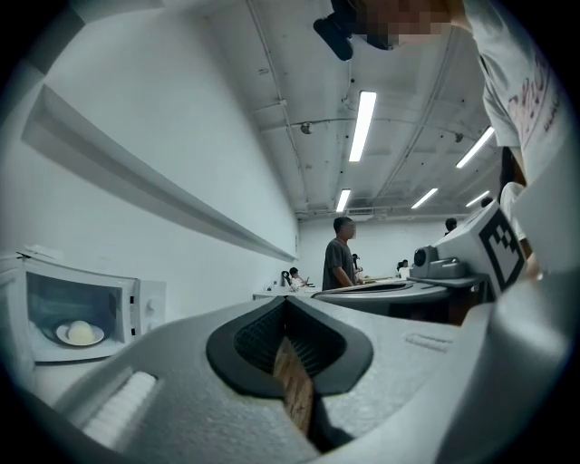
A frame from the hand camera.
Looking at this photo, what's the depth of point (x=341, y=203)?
3.47 meters

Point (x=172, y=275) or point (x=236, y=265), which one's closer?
point (x=172, y=275)

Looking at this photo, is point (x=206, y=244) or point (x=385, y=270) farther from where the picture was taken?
point (x=385, y=270)

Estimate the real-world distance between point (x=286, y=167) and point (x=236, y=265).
2.18 meters

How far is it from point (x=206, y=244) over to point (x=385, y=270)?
5.05 meters

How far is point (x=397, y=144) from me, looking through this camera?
2.12 meters

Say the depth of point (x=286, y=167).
2.68 meters

